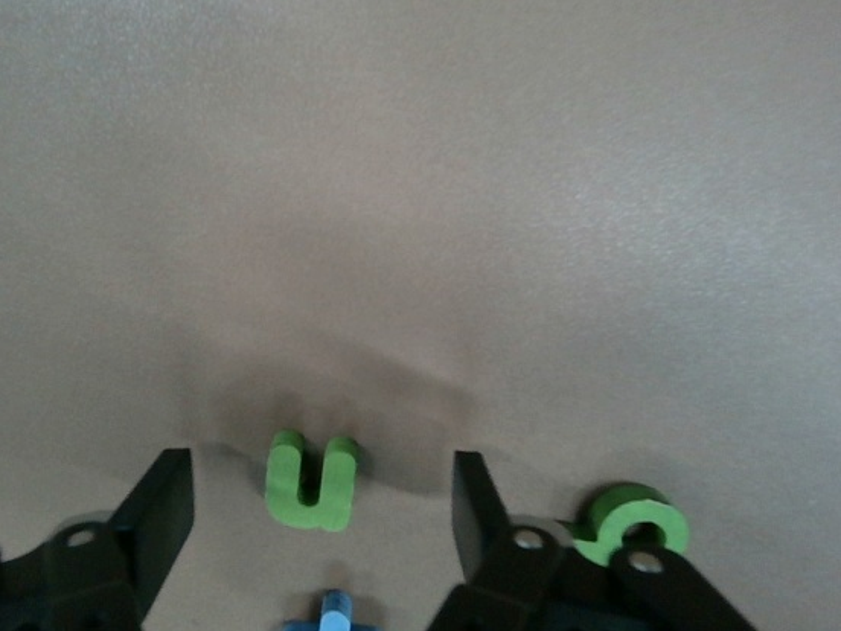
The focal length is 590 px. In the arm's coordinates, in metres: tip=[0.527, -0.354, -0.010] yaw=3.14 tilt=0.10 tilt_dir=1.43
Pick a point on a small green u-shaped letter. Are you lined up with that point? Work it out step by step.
Small green u-shaped letter: at (310, 514)
Where the gripper would land: (321, 496)
Gap right in the picture ≈ -0.002 m
Gap up in the picture ≈ 0.001 m
Picture right, in the arm's axes = (cos(yaw), sin(yaw)) = (cos(3.14), sin(3.14)) = (-1.000, 0.002)
Picture up, in the arm's axes = (-sin(yaw), cos(yaw)) = (-0.002, -1.000)
Move = gap right × picture right + gap up × picture up = -0.002 × (-1.000, 0.002) + 0.001 × (-0.002, -1.000) = (0.002, -0.001) m
New position = tip + move = (0.527, -0.354) + (0.002, -0.001) = (0.529, -0.355) m
Distance to move = √(0.002² + (-0.001)²) = 0.002 m
Lined up (within 0.02 m)? 0.002 < 0.02, so yes
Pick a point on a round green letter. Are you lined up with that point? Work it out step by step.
Round green letter: at (626, 525)
Where the gripper would land: (321, 496)
Gap right in the picture ≈ 0.081 m
Gap up in the picture ≈ -0.005 m
Picture right, in the arm's axes = (cos(yaw), sin(yaw)) = (cos(3.14), sin(3.14)) = (-1.000, 0.002)
Picture up, in the arm's axes = (-sin(yaw), cos(yaw)) = (-0.002, -1.000)
Move = gap right × picture right + gap up × picture up = 0.081 × (-1.000, 0.002) + (-0.005) × (-0.002, -1.000) = (-0.081, 0.005) m
New position = tip + move = (0.527, -0.354) + (-0.081, 0.005) = (0.446, -0.349) m
Distance to move = √((-0.081)² + 0.005²) = 0.081 m
Lined up (within 0.02 m)? 0.081 ≥ 0.02, so no
